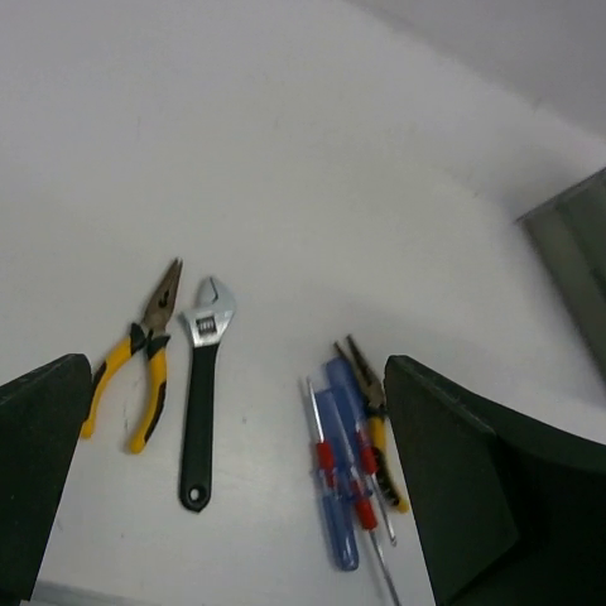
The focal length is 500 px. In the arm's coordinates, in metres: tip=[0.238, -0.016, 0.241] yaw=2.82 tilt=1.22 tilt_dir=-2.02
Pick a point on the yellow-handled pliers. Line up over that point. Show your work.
Yellow-handled pliers: at (147, 335)
Going straight down, the gripper lands at: (152, 426)
Offset right in the picture ≈ -0.006 m
Offset up in the picture ≈ 0.073 m
Picture right, in the arm's axes = (cos(yaw), sin(yaw)) = (cos(2.82), sin(2.82)) = (-0.949, 0.316)
Picture up, in the arm's axes = (-sin(yaw), cos(yaw)) = (-0.316, -0.949)
Move = offset right * picture right + offset up * picture up = -0.006 * (-0.949, 0.316) + 0.073 * (-0.316, -0.949) = (-0.017, -0.071) m
New position = tip + move = (0.238, -0.016) + (-0.017, -0.071) = (0.221, -0.087) m
Distance to move = sqrt((-0.017)^2 + (-0.071)^2) = 0.073 m
Already lined up (within 0.02 m)? 0.073 >= 0.02, so no
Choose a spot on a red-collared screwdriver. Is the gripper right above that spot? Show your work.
Red-collared screwdriver: at (362, 505)
Going straight down, the gripper lands at: (152, 426)
Offset right in the picture ≈ 0.176 m
Offset up in the picture ≈ -0.059 m
Picture right, in the arm's axes = (cos(yaw), sin(yaw)) = (cos(2.82), sin(2.82)) = (-0.949, 0.316)
Picture up, in the arm's axes = (-sin(yaw), cos(yaw)) = (-0.316, -0.949)
Move = offset right * picture right + offset up * picture up = 0.176 * (-0.949, 0.316) + (-0.059) * (-0.316, -0.949) = (-0.148, 0.112) m
New position = tip + move = (0.238, -0.016) + (-0.148, 0.112) = (0.090, 0.096) m
Distance to move = sqrt((-0.148)^2 + 0.112^2) = 0.186 m
Lined up (within 0.02 m)? 0.186 >= 0.02, so no
